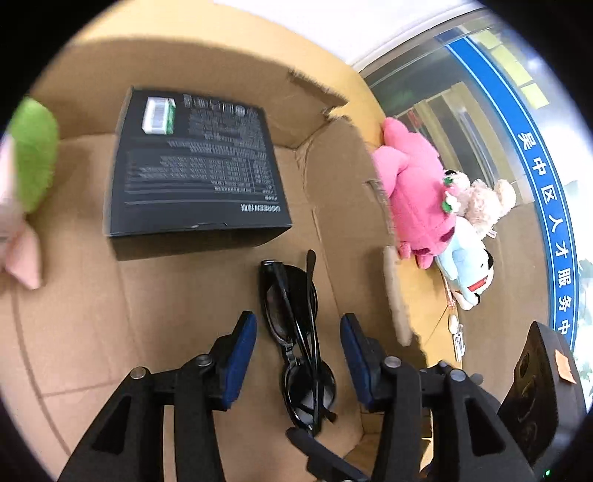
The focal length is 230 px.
Which of these two is further from the camera: the point at (487,224), the point at (325,95)? Answer in a sentence.
The point at (487,224) is more distant.
Which of these two is further from the camera: the point at (471,289), the point at (315,256)? Answer in a sentence.
The point at (471,289) is more distant.
Which of these two is further from the camera: the point at (225,127), the point at (268,135)? Answer in a sentence.
The point at (268,135) is more distant.
